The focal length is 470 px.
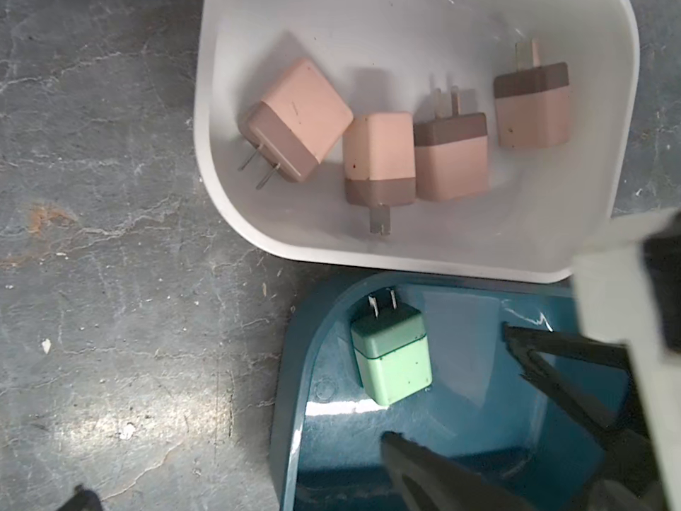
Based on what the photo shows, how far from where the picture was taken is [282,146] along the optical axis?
236mm

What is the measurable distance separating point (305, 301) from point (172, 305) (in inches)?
2.81

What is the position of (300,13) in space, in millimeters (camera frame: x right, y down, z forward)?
(-21, -121, 256)

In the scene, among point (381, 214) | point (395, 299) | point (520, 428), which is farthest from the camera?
point (520, 428)

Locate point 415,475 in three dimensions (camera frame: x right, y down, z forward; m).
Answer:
(0.030, 0.082, 0.188)

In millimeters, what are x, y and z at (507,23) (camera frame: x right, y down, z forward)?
(108, -140, 309)

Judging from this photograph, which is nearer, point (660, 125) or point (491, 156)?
point (491, 156)

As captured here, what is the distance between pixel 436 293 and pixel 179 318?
0.165m

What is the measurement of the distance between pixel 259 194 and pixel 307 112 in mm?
49

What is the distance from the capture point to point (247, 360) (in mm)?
272

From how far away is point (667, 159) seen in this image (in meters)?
0.397

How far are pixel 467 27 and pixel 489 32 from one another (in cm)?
1.8

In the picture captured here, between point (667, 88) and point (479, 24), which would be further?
point (667, 88)

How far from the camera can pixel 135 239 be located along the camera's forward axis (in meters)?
0.240

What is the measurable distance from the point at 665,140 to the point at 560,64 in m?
0.171

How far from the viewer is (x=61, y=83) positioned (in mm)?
219

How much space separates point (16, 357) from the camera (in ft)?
0.741

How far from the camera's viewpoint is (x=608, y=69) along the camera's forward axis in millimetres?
287

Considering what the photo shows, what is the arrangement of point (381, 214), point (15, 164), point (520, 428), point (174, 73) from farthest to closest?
point (520, 428) → point (381, 214) → point (174, 73) → point (15, 164)

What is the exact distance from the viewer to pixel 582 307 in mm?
139

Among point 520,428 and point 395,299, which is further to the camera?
point 520,428

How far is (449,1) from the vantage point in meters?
0.290

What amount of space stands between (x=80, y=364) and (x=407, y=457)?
0.167 metres
